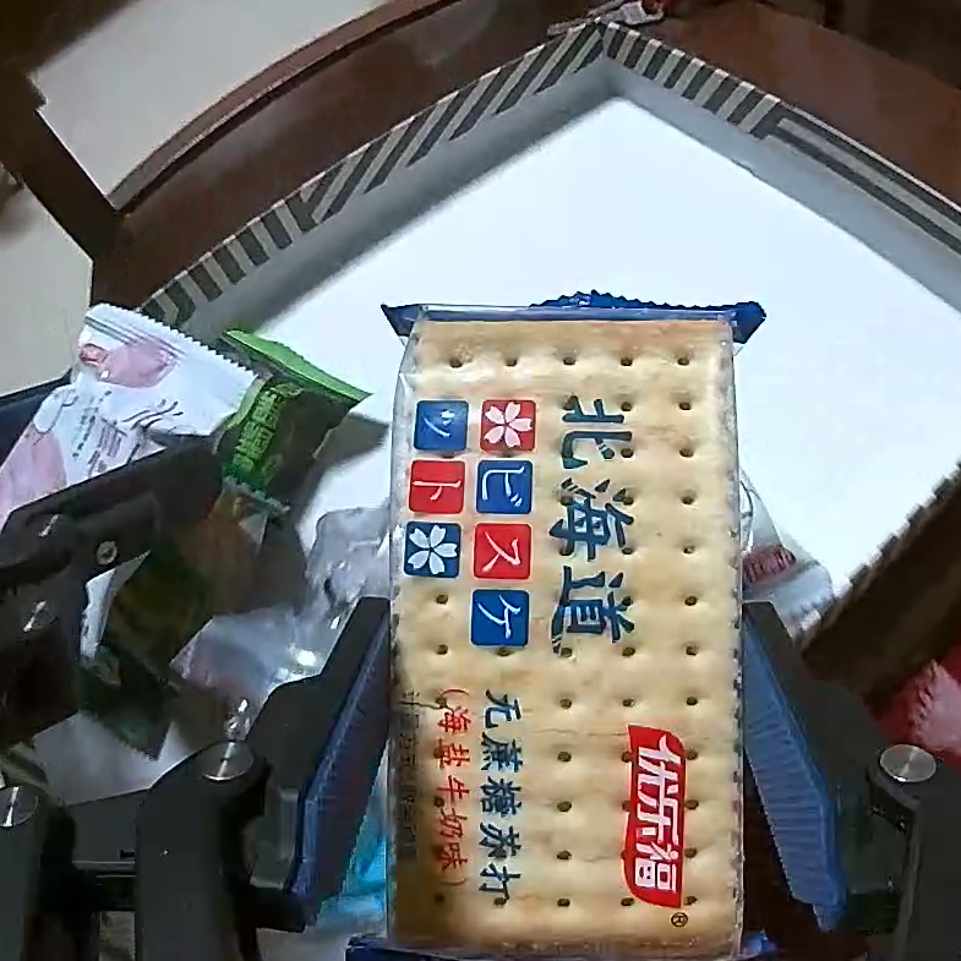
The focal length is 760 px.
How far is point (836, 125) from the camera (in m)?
0.277
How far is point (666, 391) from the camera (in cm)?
12.1
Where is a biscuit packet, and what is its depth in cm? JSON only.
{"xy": [568, 482], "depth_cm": 11.8}
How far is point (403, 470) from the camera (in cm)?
12.0
